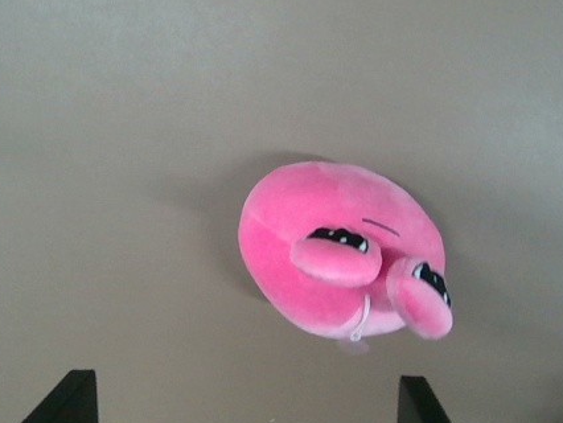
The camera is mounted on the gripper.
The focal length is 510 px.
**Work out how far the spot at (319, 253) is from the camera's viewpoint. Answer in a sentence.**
I'd say 33.6 cm.

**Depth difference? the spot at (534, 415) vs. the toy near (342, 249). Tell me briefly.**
Looks like 22.4 cm.

